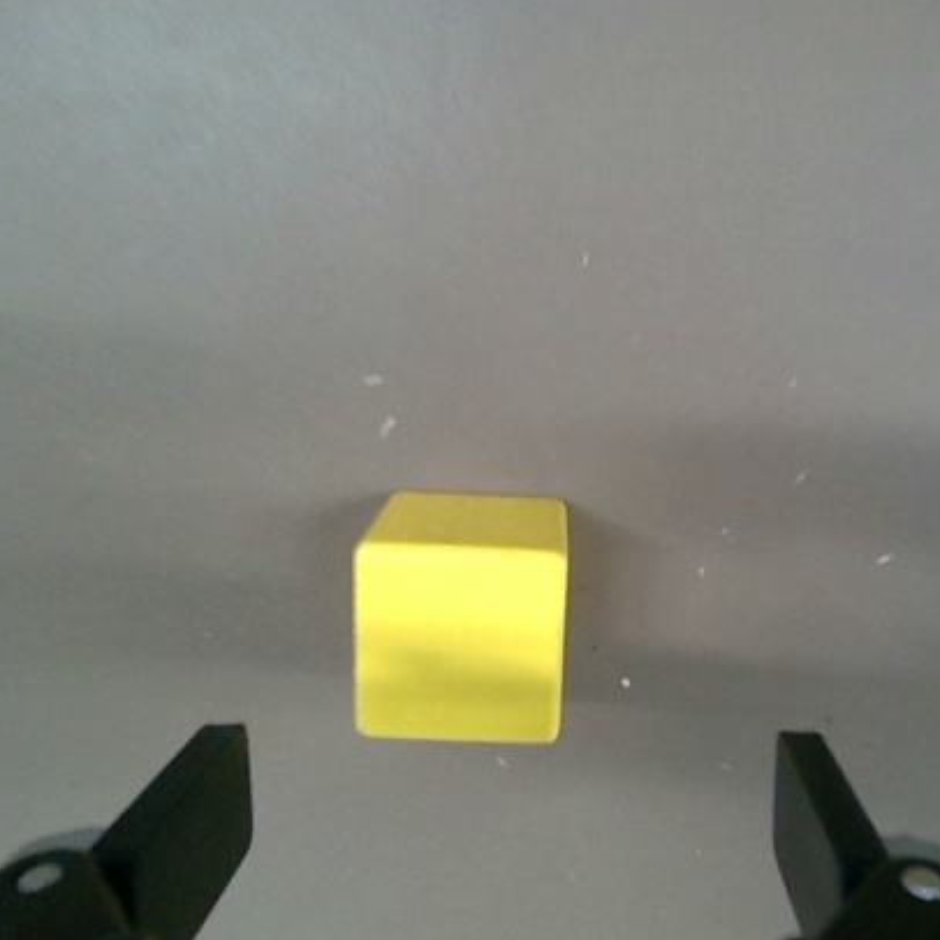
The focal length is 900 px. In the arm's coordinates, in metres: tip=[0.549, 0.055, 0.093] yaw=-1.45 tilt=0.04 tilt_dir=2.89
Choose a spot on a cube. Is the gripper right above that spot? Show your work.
Cube: at (464, 617)
Where the gripper would land: (532, 670)
Gap right in the image ≈ -0.015 m
Gap up in the image ≈ 0.013 m
Image right, in the arm's axes = (cos(yaw), sin(yaw)) = (cos(-1.45), sin(-1.45)) = (0.121, -0.993)
Image up, in the arm's axes = (-sin(yaw), cos(yaw)) = (0.993, 0.121)
Move = gap right · image right + gap up · image up = -0.015 · (0.121, -0.993) + 0.013 · (0.993, 0.121) = (0.011, 0.016) m
New position = tip + move = (0.549, 0.055) + (0.011, 0.016) = (0.560, 0.071) m
Length of the move = √(0.011² + 0.016²) = 0.019 m
Lined up (within 0.02 m)? 0.019 < 0.02, so yes
